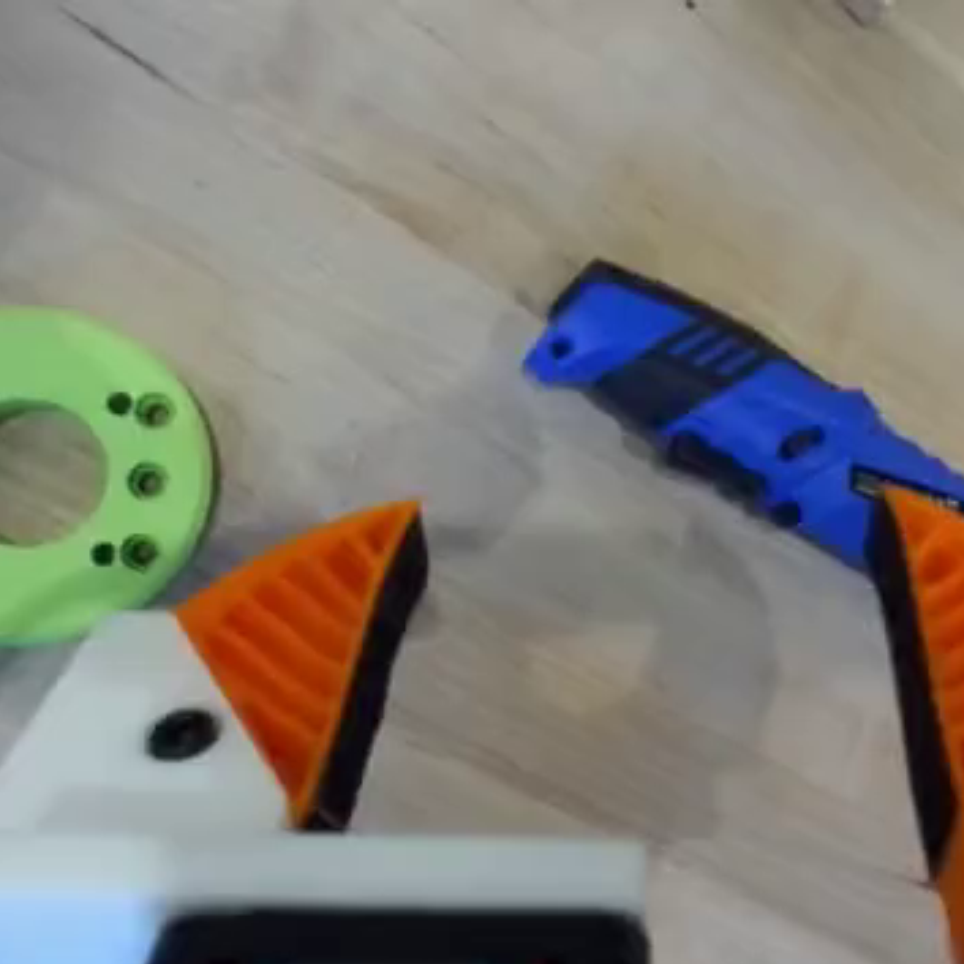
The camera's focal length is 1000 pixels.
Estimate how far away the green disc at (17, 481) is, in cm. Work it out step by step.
Physical size ≈ 8.7 cm
Opposite edges: (17, 309), (17, 644)
Size in the image = 644 - 309 = 335 px
Depth = focal length × physical size / size in the image = 1000 × 8.7 / 335 = 26.0 cm
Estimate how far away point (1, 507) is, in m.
0.27
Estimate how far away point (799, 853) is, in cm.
35.3
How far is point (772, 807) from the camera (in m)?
0.35
